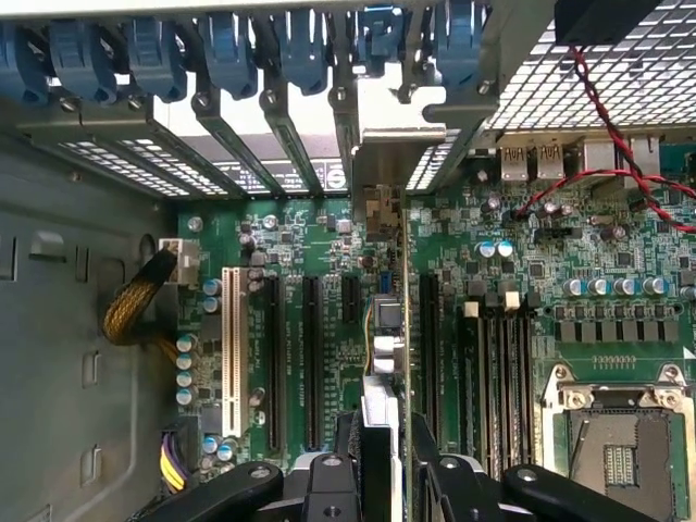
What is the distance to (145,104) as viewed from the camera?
4.98 inches

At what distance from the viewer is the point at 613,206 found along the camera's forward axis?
0.226 meters

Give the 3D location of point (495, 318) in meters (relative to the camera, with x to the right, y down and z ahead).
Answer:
(0.076, 0.027, 0.219)

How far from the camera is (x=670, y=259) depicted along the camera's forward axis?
22.3 centimetres

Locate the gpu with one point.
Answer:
(387,326)

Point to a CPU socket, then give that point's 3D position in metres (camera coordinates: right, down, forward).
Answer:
(616,434), at (0.138, 0.086, 0.217)

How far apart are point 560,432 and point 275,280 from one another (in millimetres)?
168

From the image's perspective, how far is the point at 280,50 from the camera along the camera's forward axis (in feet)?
0.367

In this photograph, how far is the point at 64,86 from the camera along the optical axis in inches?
4.59

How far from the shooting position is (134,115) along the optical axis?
127mm

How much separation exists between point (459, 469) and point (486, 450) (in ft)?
0.472

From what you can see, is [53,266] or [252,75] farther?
[53,266]

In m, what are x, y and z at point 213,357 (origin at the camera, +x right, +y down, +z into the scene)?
(-0.072, 0.049, 0.231)

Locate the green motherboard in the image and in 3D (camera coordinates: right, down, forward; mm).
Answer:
[325, 233], at (-12, -18, 233)

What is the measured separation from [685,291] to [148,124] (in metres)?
0.259

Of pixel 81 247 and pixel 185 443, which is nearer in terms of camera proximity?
pixel 81 247

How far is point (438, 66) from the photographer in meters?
0.113

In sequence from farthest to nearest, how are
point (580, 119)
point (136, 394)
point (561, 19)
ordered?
1. point (136, 394)
2. point (580, 119)
3. point (561, 19)

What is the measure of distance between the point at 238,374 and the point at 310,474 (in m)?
0.132

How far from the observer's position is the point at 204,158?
16.8 cm
